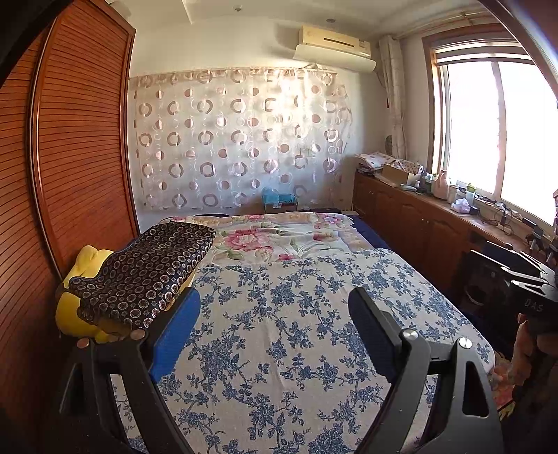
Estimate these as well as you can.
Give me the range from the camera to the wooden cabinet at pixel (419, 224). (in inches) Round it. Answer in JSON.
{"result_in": 53}
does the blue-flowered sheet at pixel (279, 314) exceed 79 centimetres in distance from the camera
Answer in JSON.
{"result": false}
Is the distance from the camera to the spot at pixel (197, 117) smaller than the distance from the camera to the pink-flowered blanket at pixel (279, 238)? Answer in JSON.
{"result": false}
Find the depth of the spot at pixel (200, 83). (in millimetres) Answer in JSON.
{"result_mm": 1569}
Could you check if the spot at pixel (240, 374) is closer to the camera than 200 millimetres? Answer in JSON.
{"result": false}
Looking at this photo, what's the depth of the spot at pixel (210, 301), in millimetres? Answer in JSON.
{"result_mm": 378}
